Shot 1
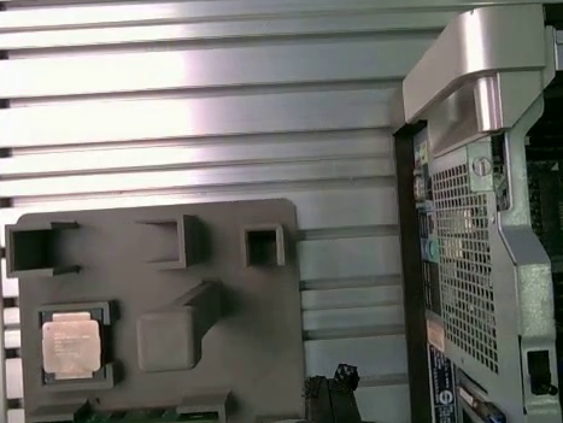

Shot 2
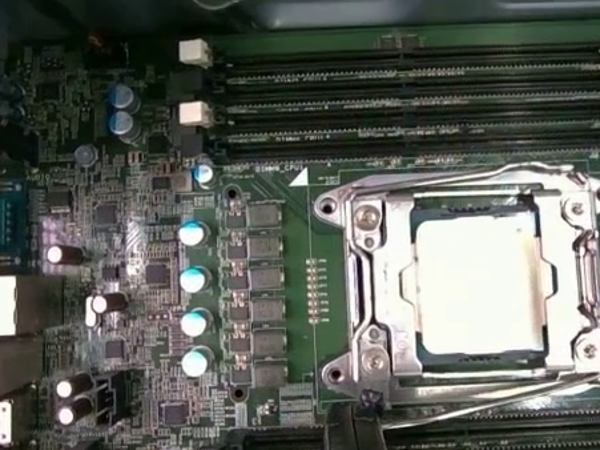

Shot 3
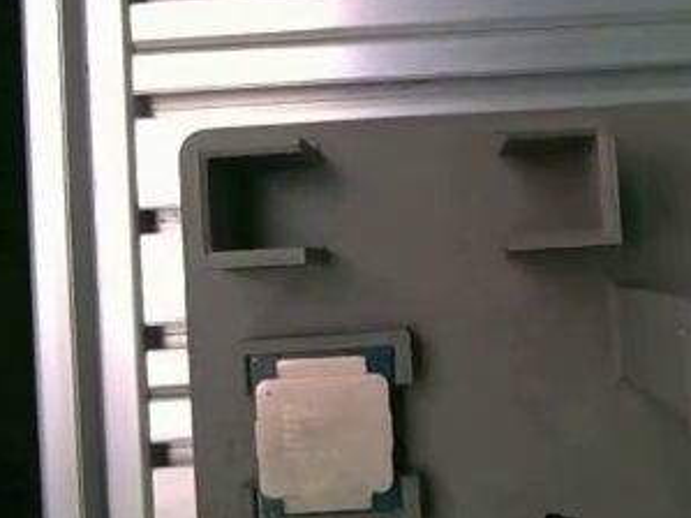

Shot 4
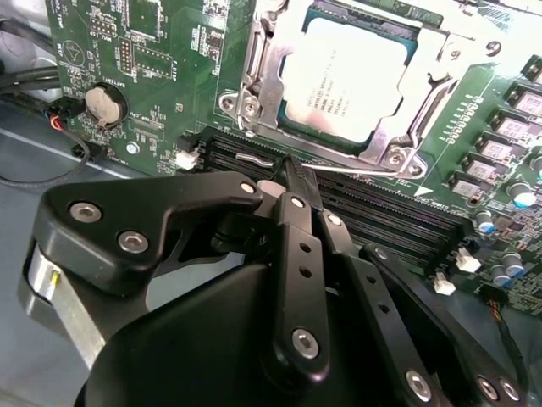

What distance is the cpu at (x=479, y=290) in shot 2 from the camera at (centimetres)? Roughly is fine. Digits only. 17
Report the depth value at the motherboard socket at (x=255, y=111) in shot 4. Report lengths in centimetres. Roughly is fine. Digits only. 15
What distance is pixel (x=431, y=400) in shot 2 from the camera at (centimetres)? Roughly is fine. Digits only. 17
